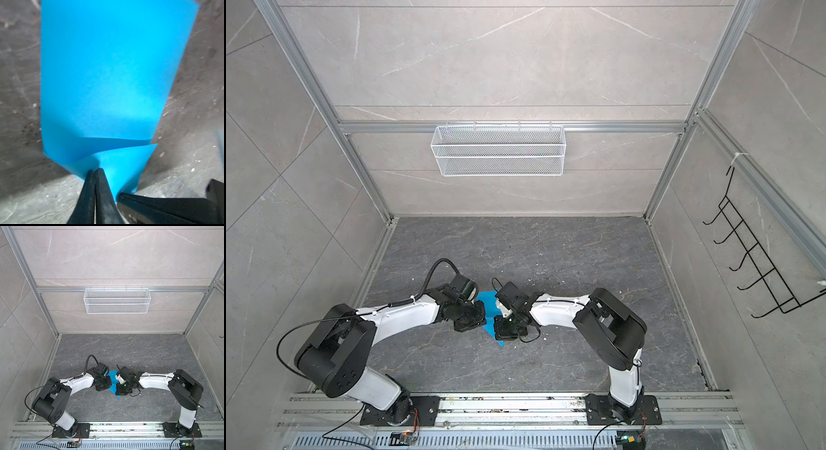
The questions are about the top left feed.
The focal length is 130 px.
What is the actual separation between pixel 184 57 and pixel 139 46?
5.5 centimetres

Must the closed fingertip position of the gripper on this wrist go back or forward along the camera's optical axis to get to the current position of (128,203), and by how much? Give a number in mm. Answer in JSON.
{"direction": "forward", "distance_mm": 33}

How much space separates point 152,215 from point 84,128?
9.3cm

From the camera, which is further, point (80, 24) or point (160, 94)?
point (160, 94)

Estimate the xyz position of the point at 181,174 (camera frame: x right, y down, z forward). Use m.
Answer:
(0.103, 0.088, 0.212)

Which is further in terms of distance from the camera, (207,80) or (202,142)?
(202,142)

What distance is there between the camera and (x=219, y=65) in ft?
0.506

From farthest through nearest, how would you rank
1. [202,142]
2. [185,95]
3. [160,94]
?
[202,142] > [185,95] > [160,94]

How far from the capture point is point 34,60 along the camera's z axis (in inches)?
2.26

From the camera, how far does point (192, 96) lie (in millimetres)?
147

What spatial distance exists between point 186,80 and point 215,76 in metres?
0.055

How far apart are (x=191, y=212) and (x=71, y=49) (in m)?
0.142

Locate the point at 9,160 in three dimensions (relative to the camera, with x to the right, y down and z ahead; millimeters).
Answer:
(-61, 27, 68)

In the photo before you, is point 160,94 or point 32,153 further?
point 160,94

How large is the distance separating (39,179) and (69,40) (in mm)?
87

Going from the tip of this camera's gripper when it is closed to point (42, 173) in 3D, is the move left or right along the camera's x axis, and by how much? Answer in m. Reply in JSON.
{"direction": "left", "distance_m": 0.035}

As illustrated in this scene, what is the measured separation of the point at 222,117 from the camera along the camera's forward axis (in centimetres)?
21.5

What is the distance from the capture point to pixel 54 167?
0.282 feet

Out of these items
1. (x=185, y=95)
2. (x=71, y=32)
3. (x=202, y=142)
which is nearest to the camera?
(x=71, y=32)

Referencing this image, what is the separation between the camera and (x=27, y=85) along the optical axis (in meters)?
0.059

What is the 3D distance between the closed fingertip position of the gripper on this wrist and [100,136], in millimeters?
30

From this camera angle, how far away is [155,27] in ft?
0.281

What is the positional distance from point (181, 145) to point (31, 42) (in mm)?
188

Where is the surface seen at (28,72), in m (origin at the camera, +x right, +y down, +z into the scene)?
(-0.043, -0.019, 0.058)

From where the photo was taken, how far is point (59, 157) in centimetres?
8.5

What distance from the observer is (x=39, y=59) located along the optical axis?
58mm

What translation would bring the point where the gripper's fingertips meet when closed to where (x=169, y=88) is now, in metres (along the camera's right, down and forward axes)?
(0.064, -0.067, 0.025)
